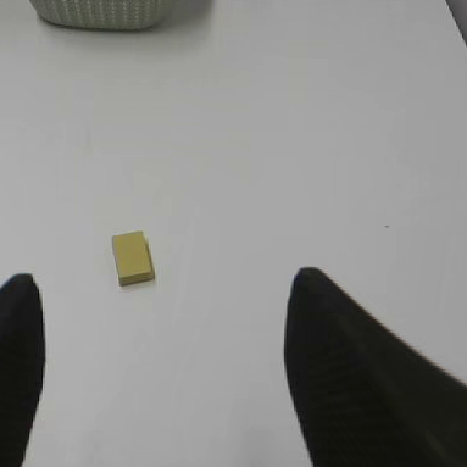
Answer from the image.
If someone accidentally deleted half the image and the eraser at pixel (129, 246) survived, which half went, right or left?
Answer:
Right.
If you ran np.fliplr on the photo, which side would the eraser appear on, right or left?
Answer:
Right.
